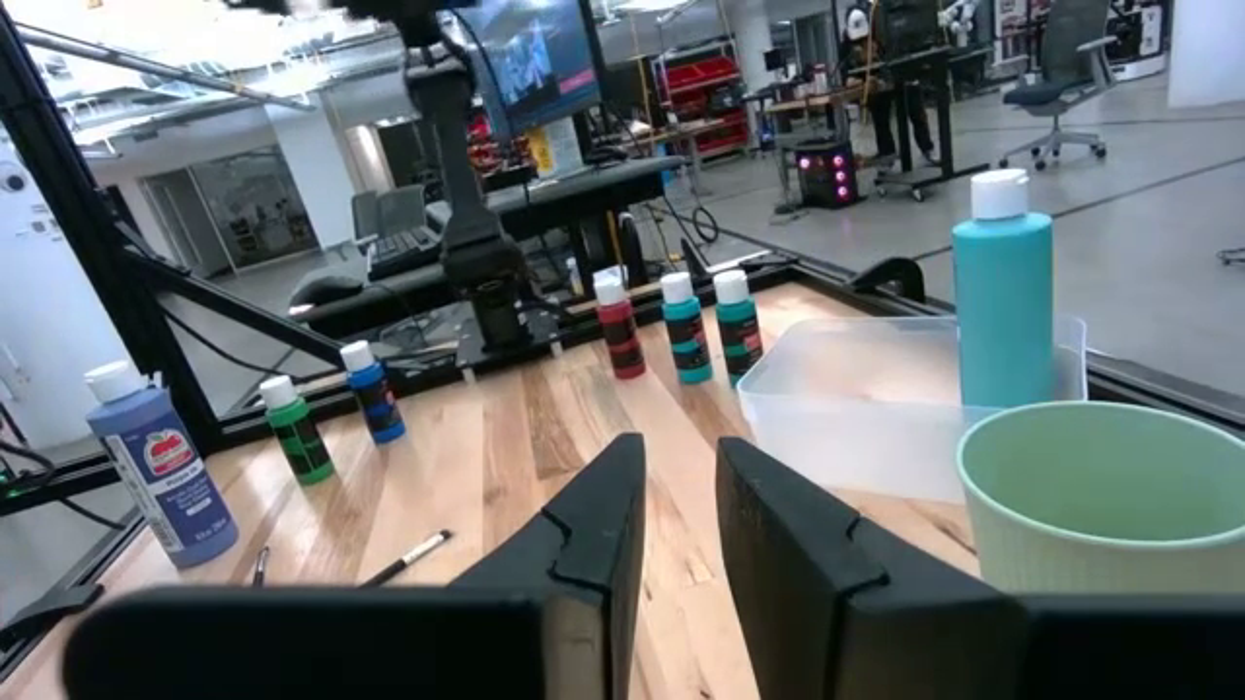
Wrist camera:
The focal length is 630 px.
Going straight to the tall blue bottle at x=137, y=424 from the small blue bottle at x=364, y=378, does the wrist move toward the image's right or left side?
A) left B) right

A

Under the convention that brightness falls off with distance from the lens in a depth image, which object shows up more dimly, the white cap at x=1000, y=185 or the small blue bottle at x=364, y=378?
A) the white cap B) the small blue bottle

B

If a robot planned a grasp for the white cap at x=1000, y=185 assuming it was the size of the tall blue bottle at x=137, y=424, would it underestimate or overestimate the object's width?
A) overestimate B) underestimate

A

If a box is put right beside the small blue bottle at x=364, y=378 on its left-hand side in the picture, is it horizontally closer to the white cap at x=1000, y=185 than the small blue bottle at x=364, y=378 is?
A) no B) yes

A

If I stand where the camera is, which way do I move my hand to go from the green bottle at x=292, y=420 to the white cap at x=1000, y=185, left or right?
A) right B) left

A

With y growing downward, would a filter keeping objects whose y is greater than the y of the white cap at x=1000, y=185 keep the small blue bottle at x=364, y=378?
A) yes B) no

A

